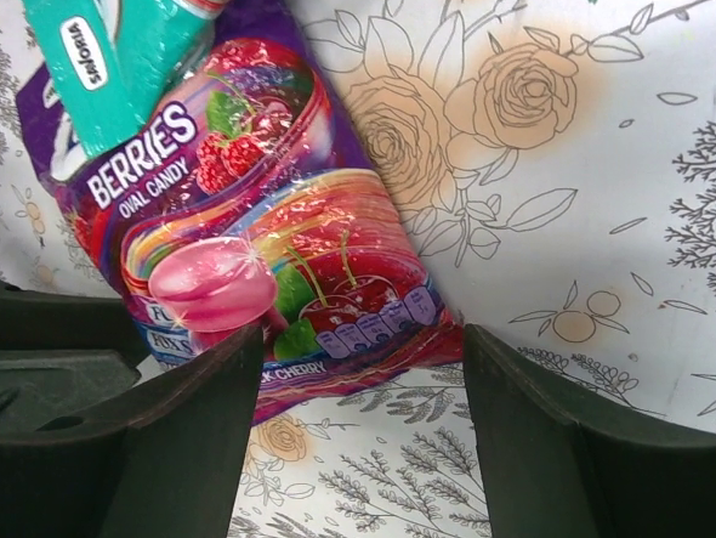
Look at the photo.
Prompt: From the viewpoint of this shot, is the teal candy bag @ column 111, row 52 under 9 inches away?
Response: yes

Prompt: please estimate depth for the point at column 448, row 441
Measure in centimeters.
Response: 17.5 centimeters

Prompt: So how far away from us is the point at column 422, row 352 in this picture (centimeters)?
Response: 15.4 centimeters

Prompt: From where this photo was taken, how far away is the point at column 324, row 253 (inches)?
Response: 5.6 inches

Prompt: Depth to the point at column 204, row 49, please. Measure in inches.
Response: 5.3 inches

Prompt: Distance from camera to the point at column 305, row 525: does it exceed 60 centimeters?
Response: no

